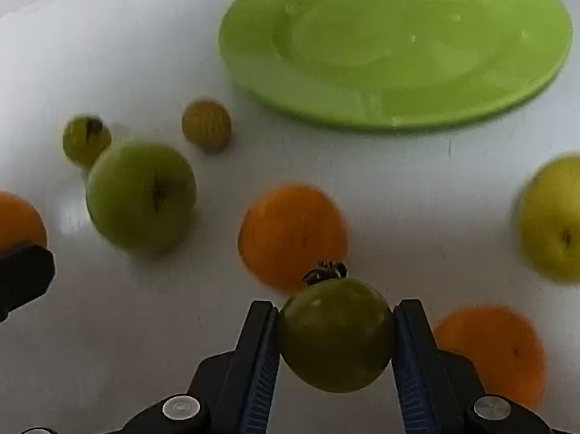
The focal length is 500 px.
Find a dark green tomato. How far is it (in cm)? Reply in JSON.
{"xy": [338, 336], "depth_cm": 10.7}
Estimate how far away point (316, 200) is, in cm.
18.0
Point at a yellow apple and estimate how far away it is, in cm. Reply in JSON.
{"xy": [577, 219], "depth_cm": 15.5}
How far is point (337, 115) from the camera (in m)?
0.23
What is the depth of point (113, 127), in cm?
28.1
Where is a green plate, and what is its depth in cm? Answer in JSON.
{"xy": [397, 34], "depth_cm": 30.0}
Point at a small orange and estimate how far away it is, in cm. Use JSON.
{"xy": [3, 223], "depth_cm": 12.8}
